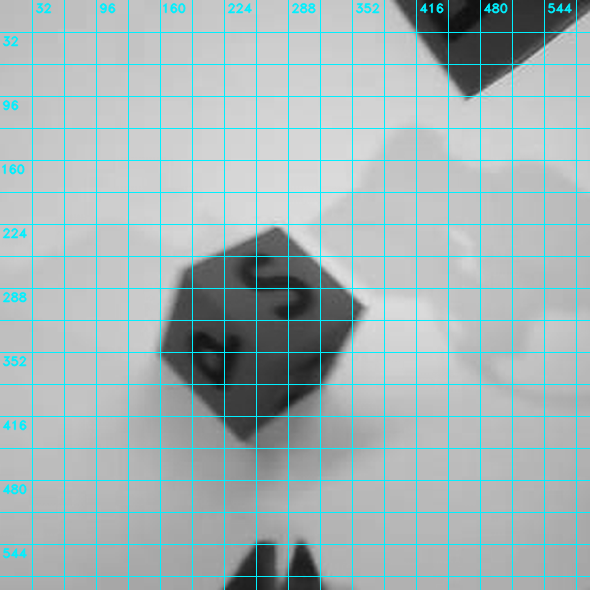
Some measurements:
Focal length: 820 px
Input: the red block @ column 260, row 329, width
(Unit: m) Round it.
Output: approx. 0.07 m
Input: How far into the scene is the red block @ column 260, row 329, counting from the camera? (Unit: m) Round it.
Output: approx. 0.30 m
